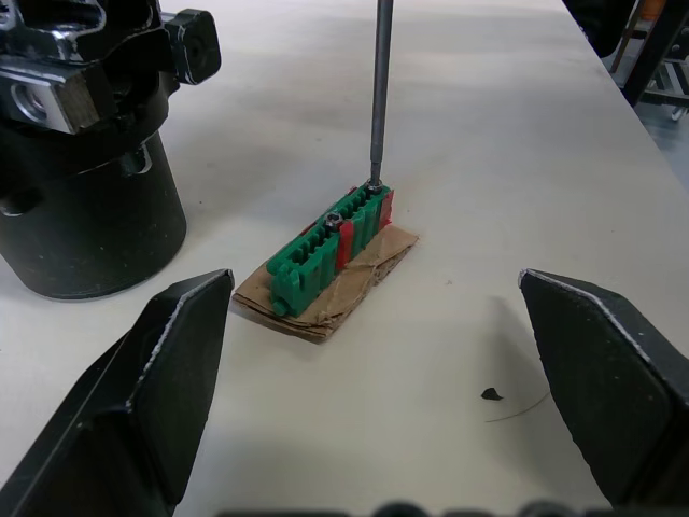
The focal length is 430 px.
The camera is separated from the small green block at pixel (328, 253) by 4.1 inches.
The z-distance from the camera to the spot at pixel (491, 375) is 3.8 inches.
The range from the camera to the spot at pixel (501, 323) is 4.2 inches.
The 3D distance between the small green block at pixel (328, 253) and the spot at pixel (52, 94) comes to 2.4 inches.
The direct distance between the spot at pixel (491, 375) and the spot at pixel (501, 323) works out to 0.6 inches.
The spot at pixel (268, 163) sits 6.2 inches from the camera.
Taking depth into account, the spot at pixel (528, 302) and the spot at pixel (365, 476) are 2.1 inches apart.
